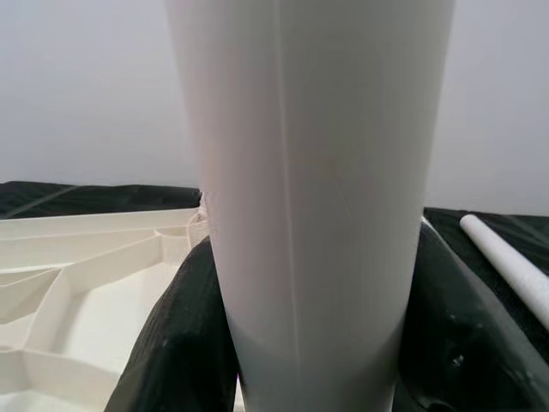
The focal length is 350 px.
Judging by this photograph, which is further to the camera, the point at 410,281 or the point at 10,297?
the point at 10,297

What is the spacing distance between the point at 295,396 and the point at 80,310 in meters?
0.300

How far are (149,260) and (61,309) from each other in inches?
3.69

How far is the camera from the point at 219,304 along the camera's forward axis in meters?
0.062

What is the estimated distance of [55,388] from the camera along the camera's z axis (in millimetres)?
217

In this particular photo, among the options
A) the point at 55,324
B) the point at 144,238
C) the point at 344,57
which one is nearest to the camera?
the point at 344,57

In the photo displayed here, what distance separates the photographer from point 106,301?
31.4 centimetres

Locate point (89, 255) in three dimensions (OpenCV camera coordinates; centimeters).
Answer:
(-19.6, 5.5, 36.3)

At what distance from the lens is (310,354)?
5.7 cm

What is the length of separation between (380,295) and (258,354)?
0.024 meters

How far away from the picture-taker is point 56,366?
9.16 inches

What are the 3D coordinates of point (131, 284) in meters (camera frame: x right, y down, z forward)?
(-0.142, 0.081, 0.342)

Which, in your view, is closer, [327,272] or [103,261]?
[327,272]

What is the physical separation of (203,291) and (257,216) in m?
0.019

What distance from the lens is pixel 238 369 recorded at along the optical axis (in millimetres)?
68

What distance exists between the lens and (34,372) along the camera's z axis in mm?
227

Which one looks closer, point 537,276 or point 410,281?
point 410,281

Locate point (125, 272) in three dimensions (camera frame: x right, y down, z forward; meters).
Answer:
(-0.153, 0.071, 0.352)

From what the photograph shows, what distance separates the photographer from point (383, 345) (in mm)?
60

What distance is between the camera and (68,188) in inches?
21.65

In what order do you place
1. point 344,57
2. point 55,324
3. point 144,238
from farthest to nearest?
1. point 144,238
2. point 55,324
3. point 344,57

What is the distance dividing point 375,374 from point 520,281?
38.5cm

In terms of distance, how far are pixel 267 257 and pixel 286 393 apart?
28 millimetres
